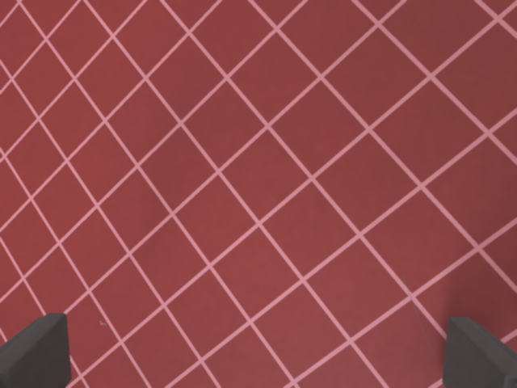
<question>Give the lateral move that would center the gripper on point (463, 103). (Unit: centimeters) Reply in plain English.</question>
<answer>Taken left-right from the claw, point (463, 103) is located 6.2 centimeters right.</answer>
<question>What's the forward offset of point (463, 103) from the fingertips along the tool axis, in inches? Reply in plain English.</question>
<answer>Along the tool axis, point (463, 103) sits beyond the tool tip by 0.7 inches.</answer>
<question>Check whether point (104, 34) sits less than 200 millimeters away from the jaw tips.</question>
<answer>yes</answer>
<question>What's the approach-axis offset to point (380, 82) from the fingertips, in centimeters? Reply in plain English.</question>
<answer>Ignoring sideways offset, point (380, 82) is ahead of the fingertips along the approach axis by 2.7 centimeters.</answer>
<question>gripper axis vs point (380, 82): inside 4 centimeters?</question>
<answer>no</answer>
